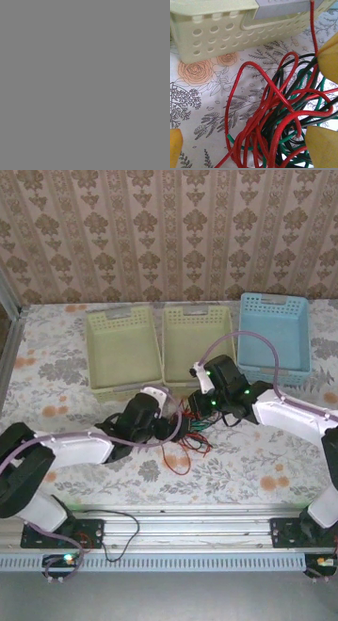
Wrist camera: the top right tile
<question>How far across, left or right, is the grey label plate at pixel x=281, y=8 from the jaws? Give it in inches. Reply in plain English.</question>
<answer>The left/right displacement of the grey label plate at pixel x=281, y=8 relative to the tool tip is 1.2 in right.</answer>
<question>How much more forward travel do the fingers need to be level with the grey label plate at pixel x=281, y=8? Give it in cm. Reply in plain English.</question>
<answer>The gripper's remaining advance to be level with the grey label plate at pixel x=281, y=8 is 5.8 cm.</answer>
